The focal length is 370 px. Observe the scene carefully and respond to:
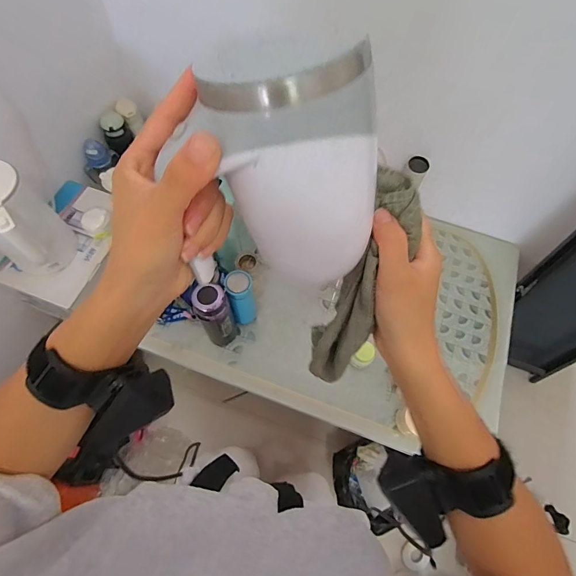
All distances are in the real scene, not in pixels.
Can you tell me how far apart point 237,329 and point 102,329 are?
2.488 feet

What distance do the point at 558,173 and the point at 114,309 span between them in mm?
1050

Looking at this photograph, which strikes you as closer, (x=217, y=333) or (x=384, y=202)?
(x=384, y=202)

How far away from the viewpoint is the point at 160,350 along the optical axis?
0.98 m

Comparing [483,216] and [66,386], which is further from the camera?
[483,216]

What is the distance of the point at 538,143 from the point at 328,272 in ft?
2.99

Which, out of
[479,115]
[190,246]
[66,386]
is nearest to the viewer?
[190,246]

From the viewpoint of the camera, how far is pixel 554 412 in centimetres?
137.3

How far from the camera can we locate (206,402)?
148.4 cm

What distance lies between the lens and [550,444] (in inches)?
52.47

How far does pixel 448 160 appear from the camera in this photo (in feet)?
3.25

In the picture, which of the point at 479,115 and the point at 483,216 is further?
the point at 483,216

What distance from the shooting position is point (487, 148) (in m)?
0.94

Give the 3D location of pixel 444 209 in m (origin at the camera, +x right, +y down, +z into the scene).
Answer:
(0.457, -0.231, 1.084)

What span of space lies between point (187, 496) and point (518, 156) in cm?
102.0

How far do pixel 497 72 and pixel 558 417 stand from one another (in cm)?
121.1

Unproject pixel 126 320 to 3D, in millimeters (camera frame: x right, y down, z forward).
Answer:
(-101, 20, 234)

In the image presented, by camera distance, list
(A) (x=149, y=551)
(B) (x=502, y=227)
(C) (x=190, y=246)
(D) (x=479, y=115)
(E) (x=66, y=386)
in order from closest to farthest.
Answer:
(C) (x=190, y=246)
(E) (x=66, y=386)
(A) (x=149, y=551)
(D) (x=479, y=115)
(B) (x=502, y=227)

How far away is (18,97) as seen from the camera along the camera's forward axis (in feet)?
2.61

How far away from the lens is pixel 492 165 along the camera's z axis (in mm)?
964

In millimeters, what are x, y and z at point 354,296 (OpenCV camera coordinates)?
(50, 6, 279)

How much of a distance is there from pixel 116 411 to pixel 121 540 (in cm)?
83.0

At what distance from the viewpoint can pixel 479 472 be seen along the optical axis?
270 millimetres
